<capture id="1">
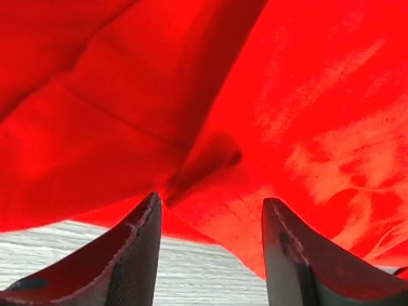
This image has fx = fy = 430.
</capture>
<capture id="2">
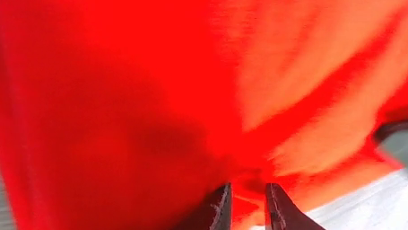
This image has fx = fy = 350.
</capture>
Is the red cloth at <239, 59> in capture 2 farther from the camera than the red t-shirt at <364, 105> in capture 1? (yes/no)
no
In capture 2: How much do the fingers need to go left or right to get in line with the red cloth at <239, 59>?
3 millimetres left
